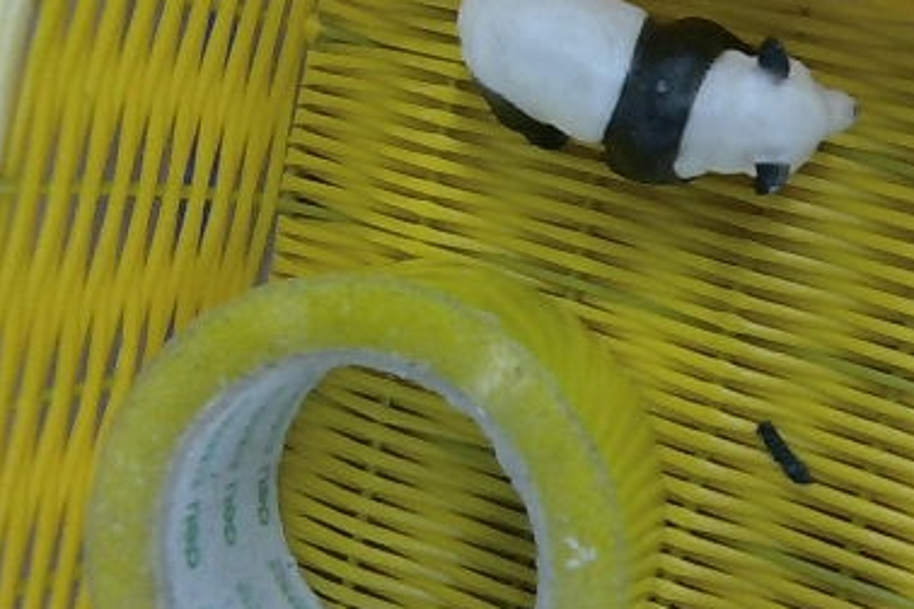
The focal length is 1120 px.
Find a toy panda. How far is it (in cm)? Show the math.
Pixel: (678, 97)
Endpoints: (461, 12), (808, 154)
Size in the image = sqrt((808 - 461)^2 + (154 - 12)^2) = 375 px
Real size ≈ 7.8 cm
Distance = focal length * real size / size in the image = 1120 * 7.8 / 375 = 23.3 cm
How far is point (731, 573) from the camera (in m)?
0.26
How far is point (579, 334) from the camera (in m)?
0.26
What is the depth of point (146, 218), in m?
0.26
